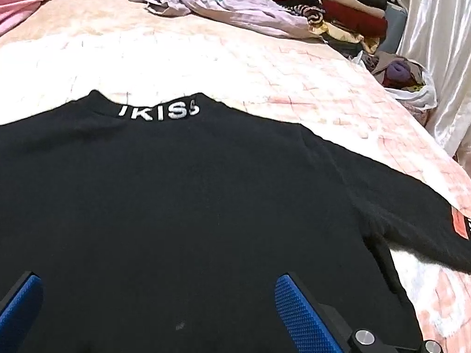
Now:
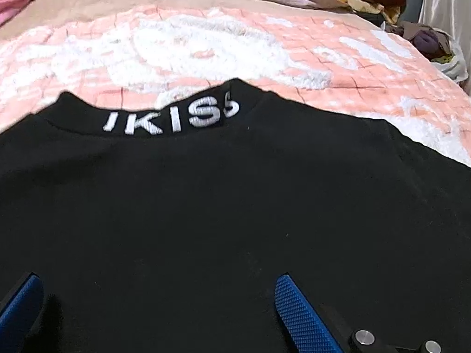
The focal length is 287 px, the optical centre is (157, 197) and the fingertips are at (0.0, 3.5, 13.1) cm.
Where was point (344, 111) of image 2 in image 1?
[273, 117]
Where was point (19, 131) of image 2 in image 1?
[57, 111]
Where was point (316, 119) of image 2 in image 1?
[248, 121]
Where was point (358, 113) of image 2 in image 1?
[283, 119]
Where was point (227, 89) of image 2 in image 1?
[193, 98]
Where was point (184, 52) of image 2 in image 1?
[170, 70]
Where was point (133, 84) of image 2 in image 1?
[134, 90]
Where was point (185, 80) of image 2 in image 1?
[169, 90]
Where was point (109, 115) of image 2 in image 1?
[121, 107]
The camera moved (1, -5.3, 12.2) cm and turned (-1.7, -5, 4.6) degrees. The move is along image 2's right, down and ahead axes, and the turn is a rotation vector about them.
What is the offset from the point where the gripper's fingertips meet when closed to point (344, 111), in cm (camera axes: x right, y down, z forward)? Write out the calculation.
Match in image 1: (273, 117)
Lens distortion: too large to triangulate
Estimated depth ≈ 20.4 cm
Right of the camera ≈ 16.4 cm
Down from the camera ≈ -7.6 cm
From the fingertips = (right, down, depth) − fingertips = (16.4, -7.6, 20.4) − (0.0, 3.5, 13.1) = (16.4, -11.1, 7.3) cm
Would the fingertips close on that exact spot? no
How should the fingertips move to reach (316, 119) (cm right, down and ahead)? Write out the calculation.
Match in image 1: (248, 121)
Lens distortion: too large to triangulate
Estimated depth ≈ 17.5 cm
Right of the camera ≈ 11.3 cm
Down from the camera ≈ -5.5 cm
From the fingertips = (right, down, depth) − fingertips = (11.3, -5.5, 17.5) − (0.0, 3.5, 13.1) = (11.3, -9.0, 4.4) cm
Would the fingertips close on that exact spot? no
